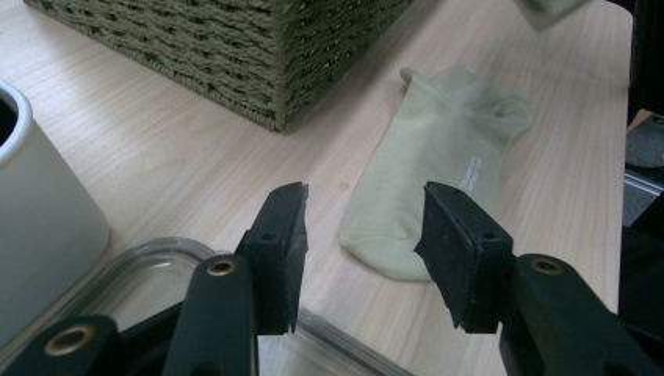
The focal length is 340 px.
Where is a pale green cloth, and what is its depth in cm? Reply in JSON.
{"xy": [459, 119], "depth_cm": 23.3}
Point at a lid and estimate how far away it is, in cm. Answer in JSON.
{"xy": [140, 285], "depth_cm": 15.1}
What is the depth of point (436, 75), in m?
0.262
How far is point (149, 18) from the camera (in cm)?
20.0
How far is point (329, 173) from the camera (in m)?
0.200
